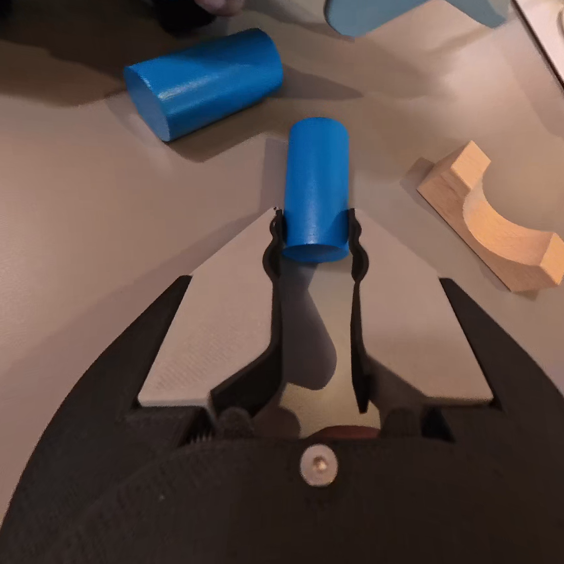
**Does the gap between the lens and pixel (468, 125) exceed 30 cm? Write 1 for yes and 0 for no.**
0

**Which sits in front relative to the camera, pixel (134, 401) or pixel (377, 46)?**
Pixel (134, 401).

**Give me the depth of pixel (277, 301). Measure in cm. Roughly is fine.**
9 cm.

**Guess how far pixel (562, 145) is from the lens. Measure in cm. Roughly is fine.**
24 cm.

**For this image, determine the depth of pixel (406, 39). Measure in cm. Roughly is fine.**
20 cm.

